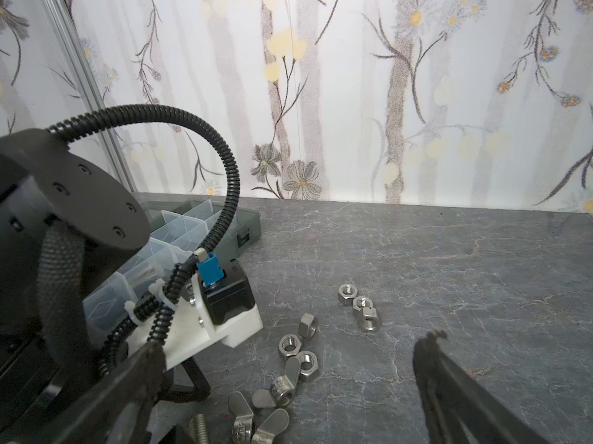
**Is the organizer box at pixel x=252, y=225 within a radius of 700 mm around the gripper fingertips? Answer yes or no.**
yes

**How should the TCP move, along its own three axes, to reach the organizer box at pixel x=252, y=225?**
left by 58 mm / down by 138 mm / forward by 348 mm

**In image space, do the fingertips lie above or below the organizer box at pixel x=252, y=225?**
below

